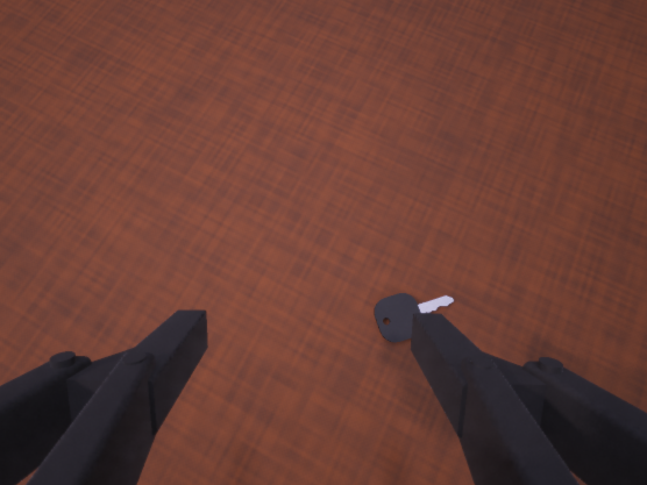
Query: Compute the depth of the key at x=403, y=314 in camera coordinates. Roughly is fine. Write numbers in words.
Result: Two hundred millimetres.
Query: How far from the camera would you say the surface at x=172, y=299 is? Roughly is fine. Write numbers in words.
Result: Two hundred three millimetres.
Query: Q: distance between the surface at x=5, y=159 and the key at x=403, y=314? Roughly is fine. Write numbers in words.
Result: Two hundred sixty-five millimetres.
